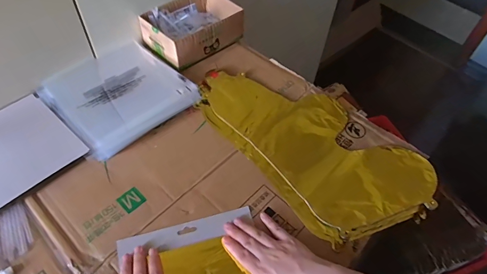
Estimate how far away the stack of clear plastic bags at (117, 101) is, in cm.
62.4
